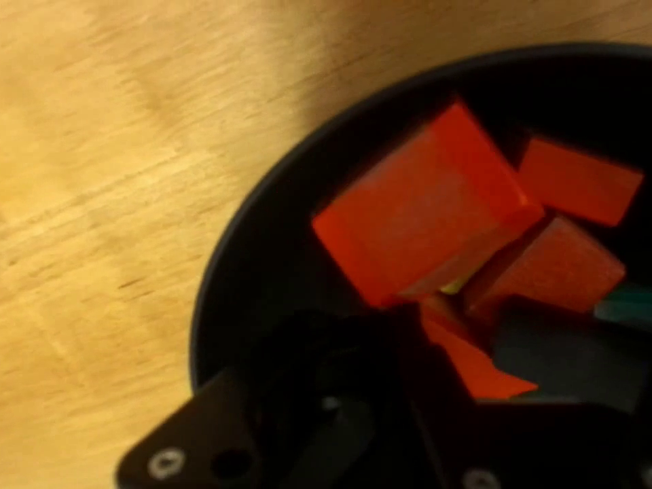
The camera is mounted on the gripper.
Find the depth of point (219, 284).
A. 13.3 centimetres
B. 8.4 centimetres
A. 13.3 centimetres
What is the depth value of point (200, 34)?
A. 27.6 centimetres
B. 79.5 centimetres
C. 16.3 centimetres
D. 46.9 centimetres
C. 16.3 centimetres
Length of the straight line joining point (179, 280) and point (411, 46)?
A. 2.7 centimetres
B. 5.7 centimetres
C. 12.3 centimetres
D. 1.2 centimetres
C. 12.3 centimetres
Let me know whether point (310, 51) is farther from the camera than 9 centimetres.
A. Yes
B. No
A. Yes
